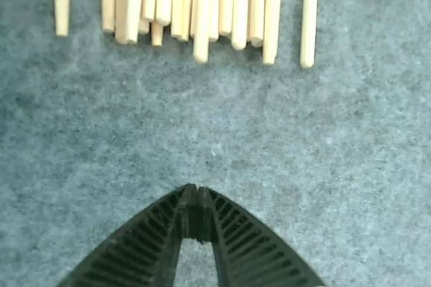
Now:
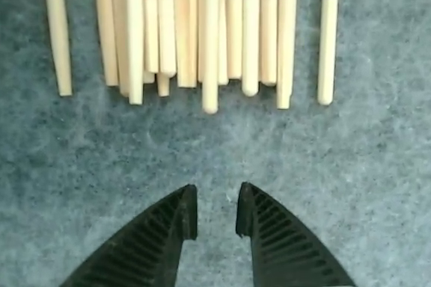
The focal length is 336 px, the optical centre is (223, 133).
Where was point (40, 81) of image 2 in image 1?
[37, 23]
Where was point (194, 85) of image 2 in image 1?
[186, 38]
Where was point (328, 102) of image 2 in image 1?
[310, 66]
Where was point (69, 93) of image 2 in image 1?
[66, 35]
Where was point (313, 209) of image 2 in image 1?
[295, 170]
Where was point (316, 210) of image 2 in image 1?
[297, 171]
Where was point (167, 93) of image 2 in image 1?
[160, 43]
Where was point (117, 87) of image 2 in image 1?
[113, 33]
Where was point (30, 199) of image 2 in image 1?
[11, 139]
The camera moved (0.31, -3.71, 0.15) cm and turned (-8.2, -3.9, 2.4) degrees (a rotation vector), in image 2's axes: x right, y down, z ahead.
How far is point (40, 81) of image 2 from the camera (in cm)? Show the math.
Same point in image 1: (37, 23)
Lens distortion: small
Without the rotation = (37, 23) rotated by (8.2, 3.9, -2.4) degrees = (51, -20)
Disparity in y = -20 − 81 = -101 px
Pixels from centre = -20 − 133 = -153 px
Depth = (focal length × move down − pixels from centre × move ahead) ÷ disparity = (336 × (-3.71) − (-153) × 0.15) ÷ (-101) = (-1246.56 − (-22.95)) ÷ (-101) = -1223.61 ÷ (-101) = 12.1 cm
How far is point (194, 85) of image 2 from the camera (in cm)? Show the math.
Same point in image 1: (186, 38)
Lens distortion: small
Without the rotation = (186, 38) rotated by (8.2, 3.9, -2.4) degrees = (203, -15)
Disparity in y = -15 − 85 = -100 px
Pixels from centre = -15 − 133 = -148 px
Depth = (focal length × move down − pixels from centre × move ahead) ÷ disparity = (336 × (-3.71) − (-148) × 0.15) ÷ (-100) = (-1246.56 − (-22.2)) ÷ (-100) = -1224.36 ÷ (-100) = 12.2 cm
